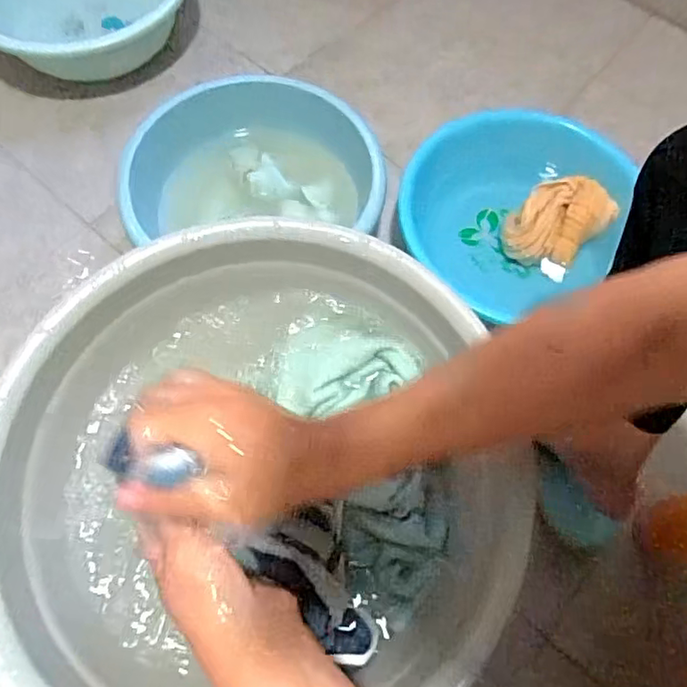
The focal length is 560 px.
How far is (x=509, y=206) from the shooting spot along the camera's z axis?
2.558 feet

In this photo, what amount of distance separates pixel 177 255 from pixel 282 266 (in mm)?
78

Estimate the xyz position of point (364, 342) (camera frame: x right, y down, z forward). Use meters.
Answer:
(0.017, -0.002, 0.436)

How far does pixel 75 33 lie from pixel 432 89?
0.572 m

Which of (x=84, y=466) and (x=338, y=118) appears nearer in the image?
(x=84, y=466)

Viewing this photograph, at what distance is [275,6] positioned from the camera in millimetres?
1027

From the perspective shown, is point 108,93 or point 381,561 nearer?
point 381,561

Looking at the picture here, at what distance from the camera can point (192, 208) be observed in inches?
28.45

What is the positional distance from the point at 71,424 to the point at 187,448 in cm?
16.0

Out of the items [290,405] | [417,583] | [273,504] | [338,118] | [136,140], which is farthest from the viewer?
[338,118]

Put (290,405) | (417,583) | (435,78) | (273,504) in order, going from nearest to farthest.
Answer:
1. (273,504)
2. (417,583)
3. (290,405)
4. (435,78)

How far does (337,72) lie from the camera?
2.867ft

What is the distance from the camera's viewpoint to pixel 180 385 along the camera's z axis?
332 millimetres

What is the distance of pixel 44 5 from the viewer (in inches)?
32.91

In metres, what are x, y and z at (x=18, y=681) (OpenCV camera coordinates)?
(-0.169, 0.174, 0.314)

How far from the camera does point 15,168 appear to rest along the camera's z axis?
810 mm

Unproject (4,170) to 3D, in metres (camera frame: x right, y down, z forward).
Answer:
(-0.489, -0.252, 0.809)

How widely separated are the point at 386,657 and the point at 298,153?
63.9 cm

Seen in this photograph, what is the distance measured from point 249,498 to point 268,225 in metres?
0.198

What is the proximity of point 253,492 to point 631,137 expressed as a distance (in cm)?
91.2

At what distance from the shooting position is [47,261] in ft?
2.562

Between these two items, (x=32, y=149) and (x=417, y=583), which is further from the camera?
(x=32, y=149)

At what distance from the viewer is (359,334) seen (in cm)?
43.8
